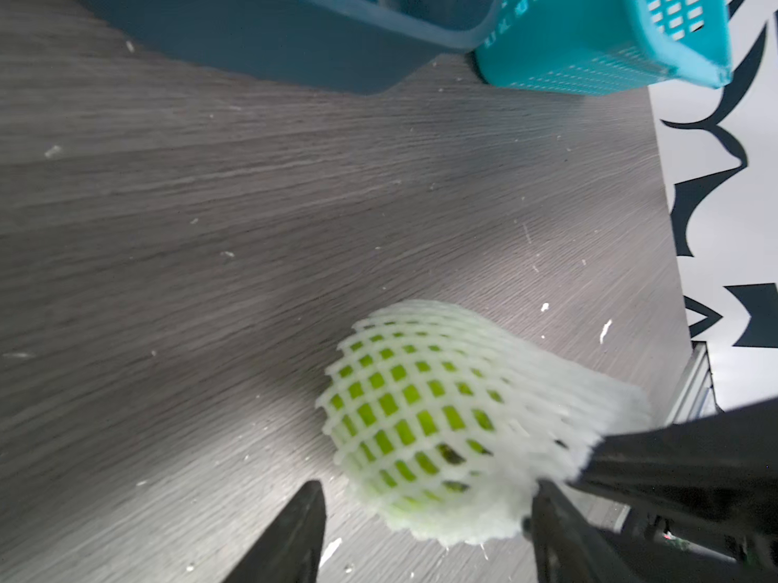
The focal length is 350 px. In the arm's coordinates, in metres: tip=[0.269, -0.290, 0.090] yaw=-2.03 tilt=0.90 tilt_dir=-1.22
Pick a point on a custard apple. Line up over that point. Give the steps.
Custard apple: pixel (416, 419)
Where the gripper would land: (310, 447)
Offset right in the image ≈ 0.010 m
Offset up in the image ≈ 0.017 m
Image right, in the arm's axes = (cos(yaw), sin(yaw)) = (cos(-2.03), sin(-2.03)) = (-0.443, -0.896)
Image up, in the arm's axes = (-sin(yaw), cos(yaw)) = (0.896, -0.443)
Move = offset right · image right + offset up · image up = 0.010 · (-0.443, -0.896) + 0.017 · (0.896, -0.443) = (0.011, -0.016) m
New position = tip + move = (0.269, -0.290) + (0.011, -0.016) = (0.280, -0.306) m
Distance to move = √(0.011² + (-0.016)²) = 0.019 m
Lined up already (within 0.02 m)? 0.019 < 0.02, so yes
